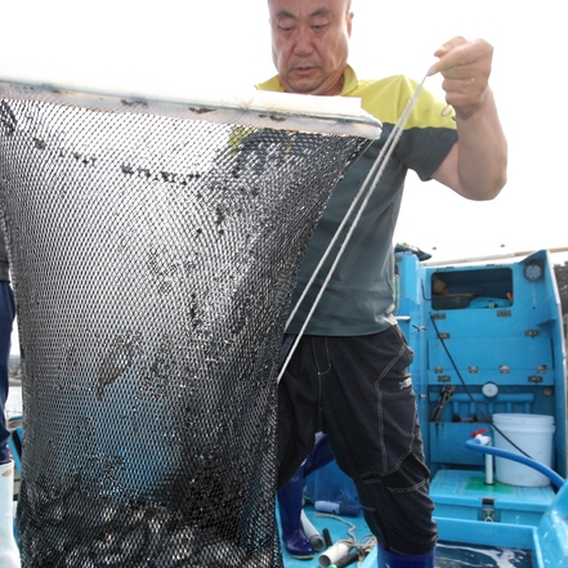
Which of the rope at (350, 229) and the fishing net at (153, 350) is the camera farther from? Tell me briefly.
The rope, I'd say.
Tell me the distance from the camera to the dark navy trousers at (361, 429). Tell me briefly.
1.41 m from the camera.
